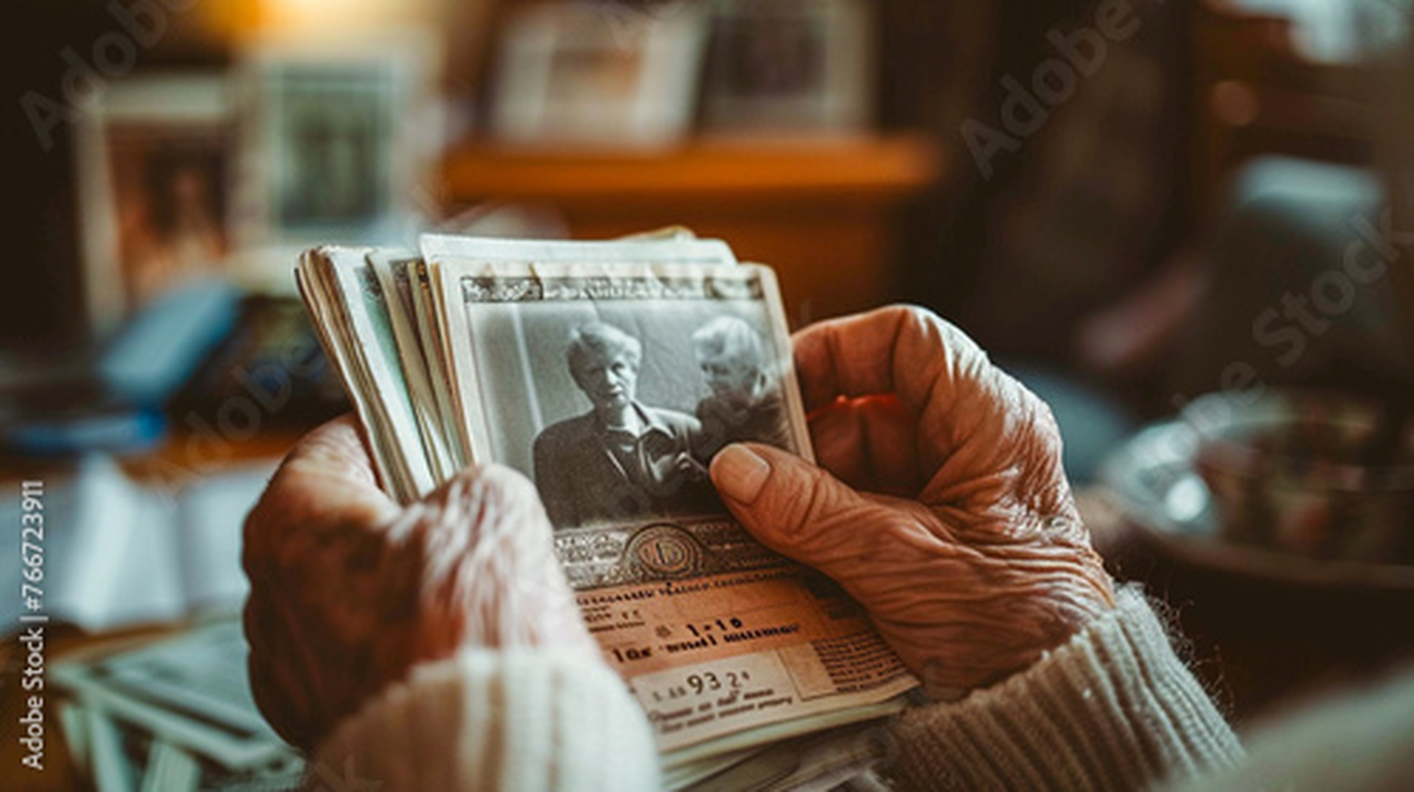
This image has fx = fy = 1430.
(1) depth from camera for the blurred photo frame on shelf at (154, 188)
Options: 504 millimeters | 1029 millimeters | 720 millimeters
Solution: 1029 millimeters
